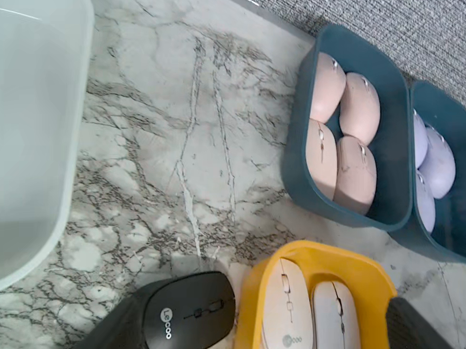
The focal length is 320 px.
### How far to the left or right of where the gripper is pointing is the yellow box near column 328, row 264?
Right: 3.0 inches.

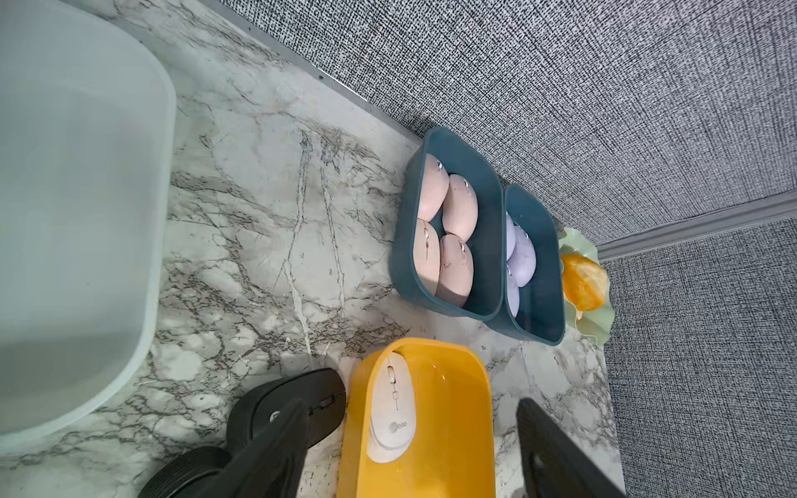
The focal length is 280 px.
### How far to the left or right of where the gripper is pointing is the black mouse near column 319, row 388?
Left: 3.1 inches.

